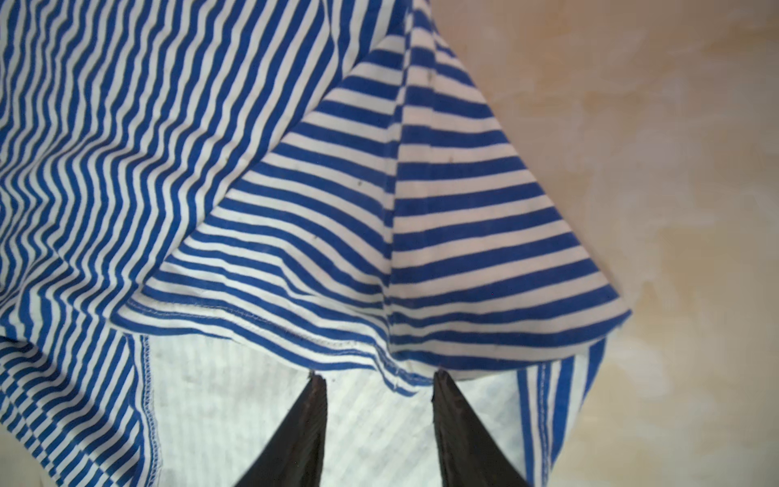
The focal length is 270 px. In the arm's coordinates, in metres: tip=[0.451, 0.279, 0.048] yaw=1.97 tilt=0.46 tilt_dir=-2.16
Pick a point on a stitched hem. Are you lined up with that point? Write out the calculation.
Stitched hem: at (261, 324)
Where the gripper would land: (397, 355)
Gap right in the image ≈ -0.070 m
Gap up in the image ≈ 0.004 m
Image right, in the arm's axes = (cos(yaw), sin(yaw)) = (cos(1.97), sin(1.97)) = (-0.389, 0.921)
Image up, in the arm's axes = (-sin(yaw), cos(yaw)) = (-0.921, -0.389)
Move = gap right × image right + gap up × image up = -0.070 × (-0.389, 0.921) + 0.004 × (-0.921, -0.389) = (0.024, -0.066) m
Target = tip + move = (0.451, 0.279) + (0.024, -0.066) = (0.475, 0.213) m
Distance to move = √(0.024² + (-0.066)²) = 0.070 m
Lined up (within 0.02 m)? 0.070 ≥ 0.02, so no
